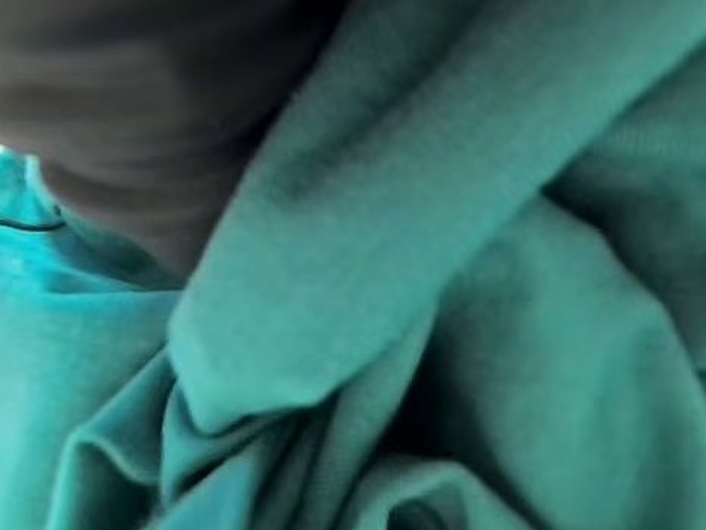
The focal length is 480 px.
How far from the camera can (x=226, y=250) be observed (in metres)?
0.08

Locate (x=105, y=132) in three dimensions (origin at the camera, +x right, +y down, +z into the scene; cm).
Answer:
(-4.0, -2.1, 7.9)

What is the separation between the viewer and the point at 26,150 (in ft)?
0.28

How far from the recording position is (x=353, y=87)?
0.07m

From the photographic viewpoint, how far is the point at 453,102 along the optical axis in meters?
0.07

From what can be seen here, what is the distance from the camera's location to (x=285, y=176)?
7.2 centimetres

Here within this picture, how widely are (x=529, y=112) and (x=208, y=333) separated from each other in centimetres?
5.9

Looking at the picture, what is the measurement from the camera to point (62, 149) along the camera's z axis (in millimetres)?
83

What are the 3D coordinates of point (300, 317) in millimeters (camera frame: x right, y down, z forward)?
(-8, 8, 73)

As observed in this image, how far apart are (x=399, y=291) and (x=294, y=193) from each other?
2.2 centimetres

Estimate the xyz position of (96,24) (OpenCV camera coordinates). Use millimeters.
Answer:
(-33, -31, 62)

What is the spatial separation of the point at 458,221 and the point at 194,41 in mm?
45

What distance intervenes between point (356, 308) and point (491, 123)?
33mm

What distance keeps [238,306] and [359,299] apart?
0.02m

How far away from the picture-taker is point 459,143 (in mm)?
67

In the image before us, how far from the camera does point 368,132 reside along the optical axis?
0.234 feet

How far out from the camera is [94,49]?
0.07 meters

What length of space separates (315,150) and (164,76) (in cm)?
2.4
